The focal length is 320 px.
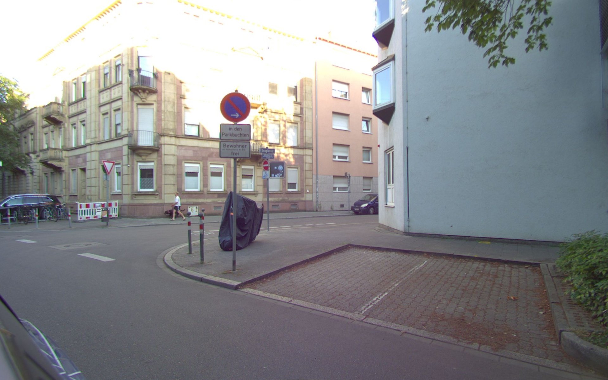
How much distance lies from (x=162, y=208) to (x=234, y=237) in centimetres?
1357

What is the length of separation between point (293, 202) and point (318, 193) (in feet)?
8.50

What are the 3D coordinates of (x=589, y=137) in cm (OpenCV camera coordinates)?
(692, -118, 752)

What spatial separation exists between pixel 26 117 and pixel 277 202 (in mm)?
27953

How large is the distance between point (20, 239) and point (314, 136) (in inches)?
772

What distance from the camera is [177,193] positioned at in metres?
19.0

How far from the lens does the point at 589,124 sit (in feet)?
24.8

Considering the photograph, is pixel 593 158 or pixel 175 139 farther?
pixel 175 139

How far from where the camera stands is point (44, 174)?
2889 centimetres

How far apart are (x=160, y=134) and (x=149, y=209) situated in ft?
15.1

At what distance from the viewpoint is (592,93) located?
296 inches

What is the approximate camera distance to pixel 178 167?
20.5m

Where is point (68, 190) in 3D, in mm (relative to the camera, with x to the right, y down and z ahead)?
(-18553, 134, 25424)

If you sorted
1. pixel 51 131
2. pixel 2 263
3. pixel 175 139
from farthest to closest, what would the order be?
pixel 51 131, pixel 175 139, pixel 2 263

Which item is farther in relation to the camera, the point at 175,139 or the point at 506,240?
the point at 175,139

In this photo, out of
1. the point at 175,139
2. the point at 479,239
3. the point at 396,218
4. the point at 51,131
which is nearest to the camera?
the point at 479,239

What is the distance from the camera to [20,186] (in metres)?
32.6

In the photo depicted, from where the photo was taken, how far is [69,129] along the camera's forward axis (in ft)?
84.1

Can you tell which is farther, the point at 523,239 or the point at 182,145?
the point at 182,145

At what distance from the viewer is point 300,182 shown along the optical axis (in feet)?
84.0

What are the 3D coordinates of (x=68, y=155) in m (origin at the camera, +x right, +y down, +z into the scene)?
(-18.63, -2.64, 25.56)

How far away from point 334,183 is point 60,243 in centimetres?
2055

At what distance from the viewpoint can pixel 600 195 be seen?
292 inches
